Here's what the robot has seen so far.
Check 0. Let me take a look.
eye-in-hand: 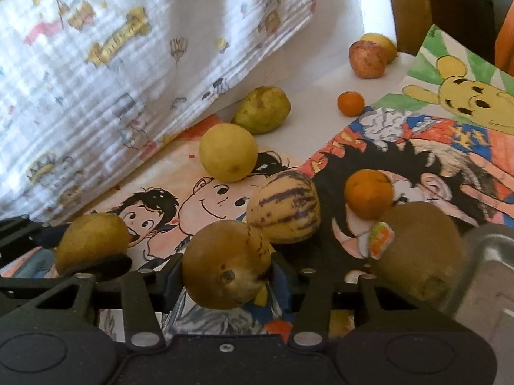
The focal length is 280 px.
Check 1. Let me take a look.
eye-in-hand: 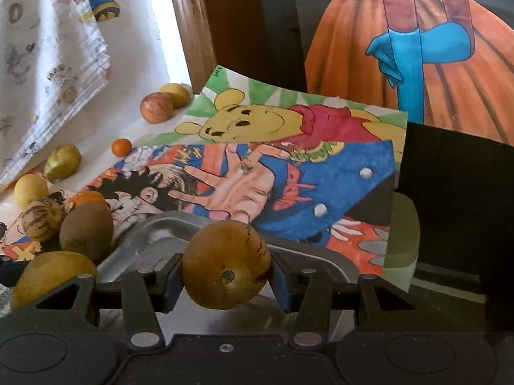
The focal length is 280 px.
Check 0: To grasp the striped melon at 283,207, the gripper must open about 0.049 meters.
